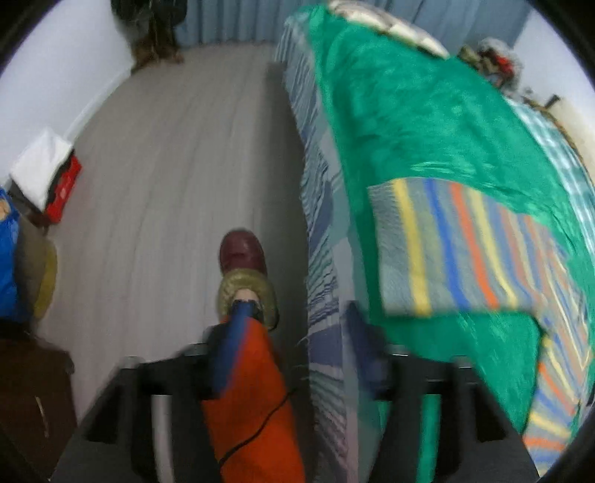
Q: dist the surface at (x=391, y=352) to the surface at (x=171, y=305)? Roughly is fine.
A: roughly 0.61 metres
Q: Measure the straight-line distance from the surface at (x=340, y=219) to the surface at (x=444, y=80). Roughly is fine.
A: roughly 0.43 metres
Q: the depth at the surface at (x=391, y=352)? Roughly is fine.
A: roughly 0.07 metres
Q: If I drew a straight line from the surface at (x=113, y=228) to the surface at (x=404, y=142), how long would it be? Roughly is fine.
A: roughly 0.82 metres
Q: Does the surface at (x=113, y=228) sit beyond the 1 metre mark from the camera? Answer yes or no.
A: no
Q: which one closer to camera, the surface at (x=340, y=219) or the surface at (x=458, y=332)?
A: the surface at (x=458, y=332)
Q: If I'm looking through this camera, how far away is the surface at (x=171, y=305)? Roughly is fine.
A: roughly 0.54 metres
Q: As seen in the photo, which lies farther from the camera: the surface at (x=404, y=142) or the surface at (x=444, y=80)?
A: the surface at (x=444, y=80)
